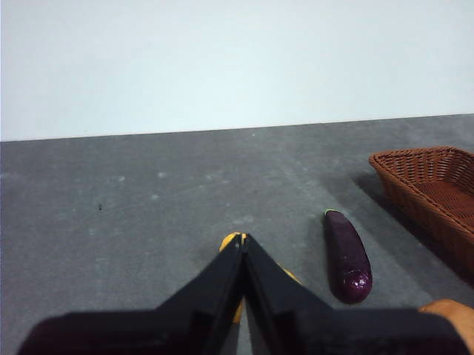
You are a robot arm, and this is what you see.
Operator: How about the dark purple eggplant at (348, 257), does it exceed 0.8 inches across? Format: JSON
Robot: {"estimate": true}
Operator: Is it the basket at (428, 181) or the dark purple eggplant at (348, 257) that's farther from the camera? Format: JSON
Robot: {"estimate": "basket"}
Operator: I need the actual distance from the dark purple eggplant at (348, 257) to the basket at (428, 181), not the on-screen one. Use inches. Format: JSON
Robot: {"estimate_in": 12.5}
